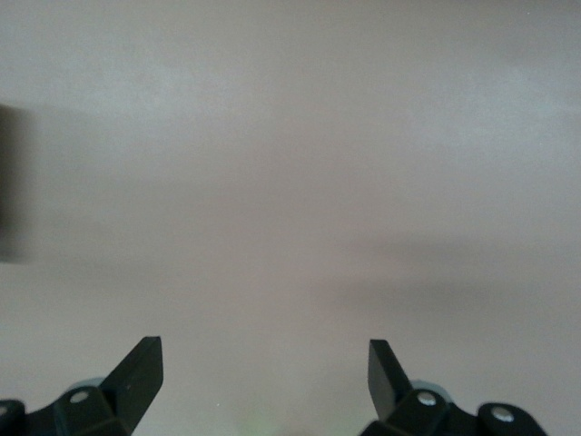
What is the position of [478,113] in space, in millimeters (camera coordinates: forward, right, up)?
(541, 289, 164)

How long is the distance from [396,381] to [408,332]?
542 millimetres

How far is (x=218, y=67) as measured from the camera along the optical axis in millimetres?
526

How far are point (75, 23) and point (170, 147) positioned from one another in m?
0.222

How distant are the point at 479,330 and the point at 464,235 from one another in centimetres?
17.5

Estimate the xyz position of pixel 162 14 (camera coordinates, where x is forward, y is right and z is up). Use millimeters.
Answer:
(512, -192, 302)

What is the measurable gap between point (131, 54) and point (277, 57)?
0.719ft

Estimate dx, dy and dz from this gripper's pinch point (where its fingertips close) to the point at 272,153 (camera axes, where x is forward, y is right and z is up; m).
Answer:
(0.387, -0.020, 0.164)

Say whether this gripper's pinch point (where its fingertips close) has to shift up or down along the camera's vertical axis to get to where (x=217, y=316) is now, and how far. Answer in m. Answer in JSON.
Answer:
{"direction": "down", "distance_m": 0.107}

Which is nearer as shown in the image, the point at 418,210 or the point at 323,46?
the point at 323,46

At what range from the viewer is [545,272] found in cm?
59.0

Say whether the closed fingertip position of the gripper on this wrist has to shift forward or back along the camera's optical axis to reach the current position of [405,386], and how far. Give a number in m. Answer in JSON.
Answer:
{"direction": "back", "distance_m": 0.049}

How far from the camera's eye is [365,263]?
586mm

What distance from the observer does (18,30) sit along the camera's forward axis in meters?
0.515

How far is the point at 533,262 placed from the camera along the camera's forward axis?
58.7cm

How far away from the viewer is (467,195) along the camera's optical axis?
0.565 meters

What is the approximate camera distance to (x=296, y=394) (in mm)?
631

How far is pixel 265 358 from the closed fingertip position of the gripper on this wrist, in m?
0.491

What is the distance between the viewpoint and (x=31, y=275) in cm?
58.6

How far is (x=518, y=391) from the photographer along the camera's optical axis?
0.631m

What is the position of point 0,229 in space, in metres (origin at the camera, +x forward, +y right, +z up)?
(0.571, -0.479, -0.016)

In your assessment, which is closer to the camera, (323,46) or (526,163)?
(323,46)

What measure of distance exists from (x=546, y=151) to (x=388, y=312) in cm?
36.3

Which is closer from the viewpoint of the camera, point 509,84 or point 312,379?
point 509,84

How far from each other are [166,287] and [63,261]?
0.177m
